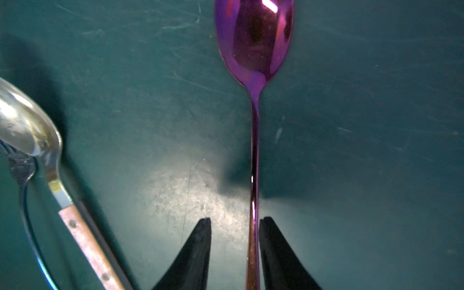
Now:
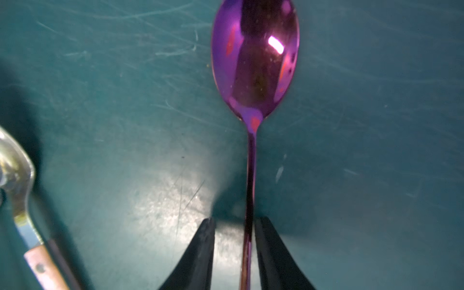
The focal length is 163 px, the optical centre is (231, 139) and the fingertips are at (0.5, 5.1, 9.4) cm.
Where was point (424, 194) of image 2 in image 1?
[412, 147]
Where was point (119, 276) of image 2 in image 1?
[139, 233]
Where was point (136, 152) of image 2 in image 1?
[149, 120]
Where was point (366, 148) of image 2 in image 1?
[357, 107]
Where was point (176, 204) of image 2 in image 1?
[186, 167]
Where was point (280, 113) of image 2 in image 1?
[278, 78]
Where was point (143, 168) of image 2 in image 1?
[156, 134]
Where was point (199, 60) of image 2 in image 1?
[202, 32]
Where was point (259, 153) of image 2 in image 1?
[260, 117]
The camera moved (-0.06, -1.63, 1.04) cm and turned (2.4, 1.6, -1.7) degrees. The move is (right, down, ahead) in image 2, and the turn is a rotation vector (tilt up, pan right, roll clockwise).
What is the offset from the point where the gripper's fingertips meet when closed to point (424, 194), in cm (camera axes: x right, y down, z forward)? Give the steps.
Same point in image 1: (412, 147)
Lens distortion: small, but non-square pixels can throw off triangulation
Depth by eye ~ 9.1 cm
Right of the camera ~ 10.7 cm
Down from the camera ~ 2.9 cm
From the fingertips = (right, down, depth) - fingertips = (10.7, 2.9, 9.1) - (0.5, 5.1, 9.4) = (10.2, -2.2, -0.3) cm
Would closing now pinch that exact spot? no
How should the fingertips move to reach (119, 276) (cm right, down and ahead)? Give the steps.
Same point in image 1: (139, 233)
Lens distortion: small
Without the rotation = (139, 233) rotated by (-2.4, -1.6, 1.7) degrees = (127, 241)
Parallax in y = 241 - 276 = -35 px
Pixels from centre = 241 - 139 = 102 px
Depth = (focal length * move down - pixels from centre * move ahead) / parallax = (163 * (-1.63) - 102 * 1.04) / (-35) = (-265.69 - 106.08) / (-35) = -371.77 / (-35) = 10.6 cm
Right of the camera ~ -7.3 cm
Down from the camera ~ 8.4 cm
From the fingertips = (right, down, depth) - fingertips = (-7.3, 8.4, 10.6) - (0.5, 5.1, 9.4) = (-7.8, 3.3, 1.2) cm
Would closing now pinch that exact spot? no
